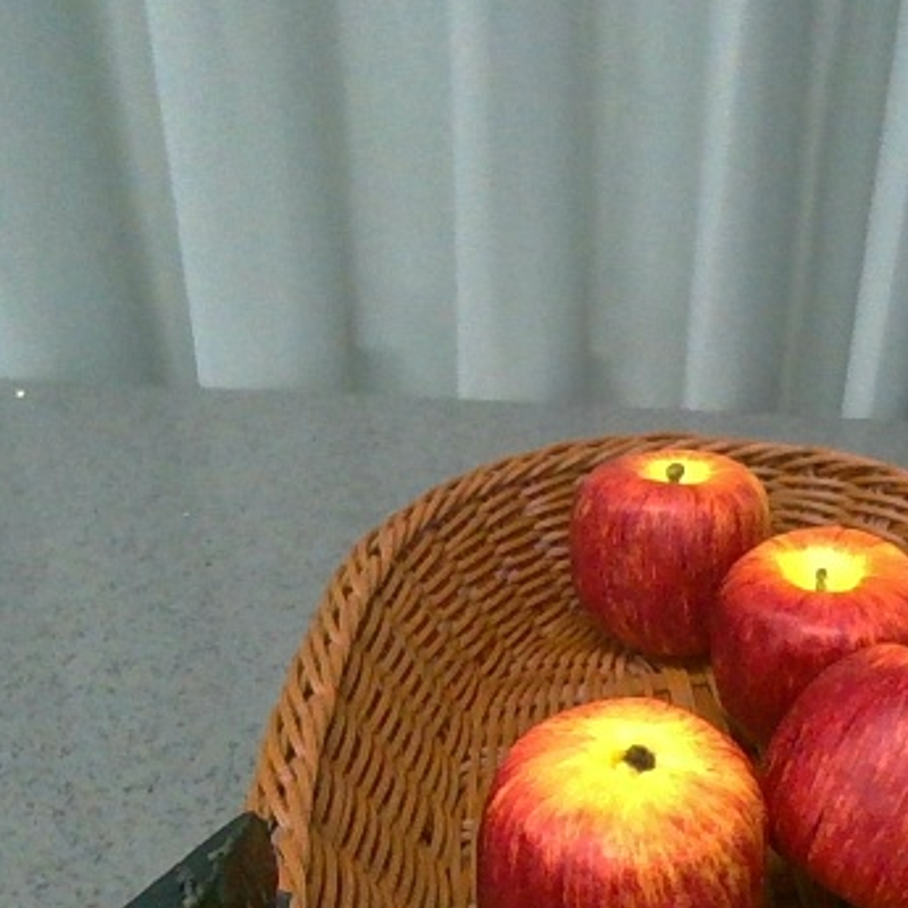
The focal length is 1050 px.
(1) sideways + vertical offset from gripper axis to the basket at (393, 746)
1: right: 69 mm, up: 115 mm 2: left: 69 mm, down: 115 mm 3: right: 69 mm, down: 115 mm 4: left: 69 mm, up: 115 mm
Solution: 2: left: 69 mm, down: 115 mm
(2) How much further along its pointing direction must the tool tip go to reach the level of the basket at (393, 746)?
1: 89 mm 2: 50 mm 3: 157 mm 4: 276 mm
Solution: 3: 157 mm
